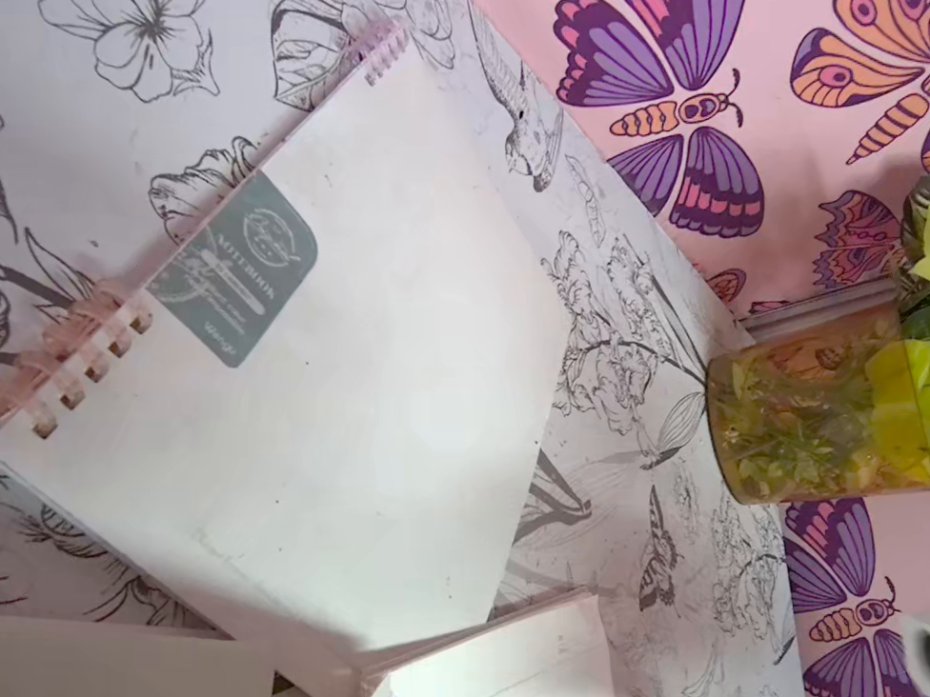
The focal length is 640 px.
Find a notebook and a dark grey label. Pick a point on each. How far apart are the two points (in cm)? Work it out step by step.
Notebook: pixel (281, 422), depth ≈ 21.1 cm
Dark grey label: pixel (231, 279), depth ≈ 20.7 cm
Difference across the image ≈ 4.6 cm
Depth difference = 21.1 − 20.7 = 0.4 cm
Straight-line distance = √(difference across the image² + depth difference²) = √(4.6² + 0.4²) = 4.6 cm
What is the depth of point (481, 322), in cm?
31.9
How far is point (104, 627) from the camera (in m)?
0.166
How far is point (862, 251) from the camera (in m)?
0.706
